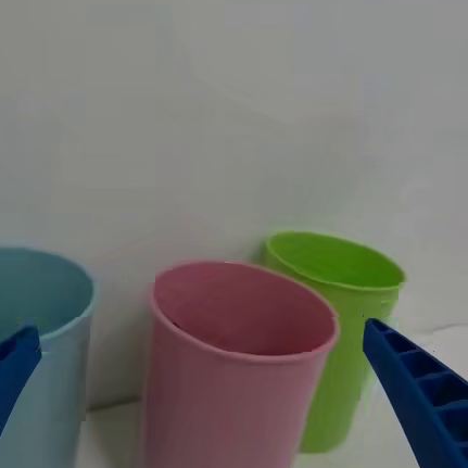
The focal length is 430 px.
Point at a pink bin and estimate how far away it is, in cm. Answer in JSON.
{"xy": [231, 380], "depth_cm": 29.8}
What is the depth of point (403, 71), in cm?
55.6
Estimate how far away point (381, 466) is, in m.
0.489
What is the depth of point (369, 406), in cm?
58.3
